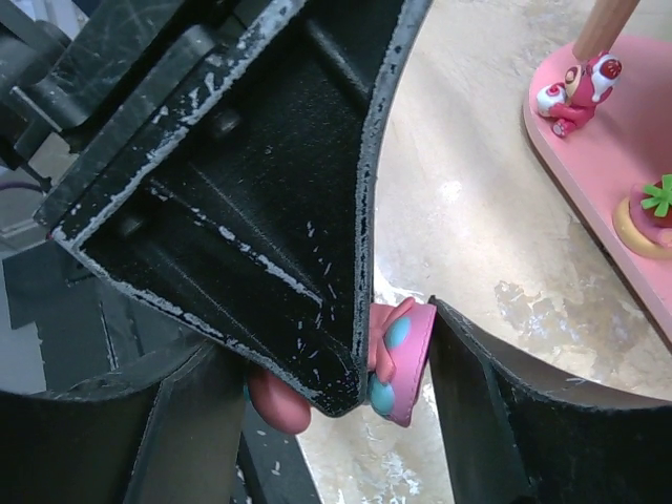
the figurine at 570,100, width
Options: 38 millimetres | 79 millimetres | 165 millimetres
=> 38 millimetres
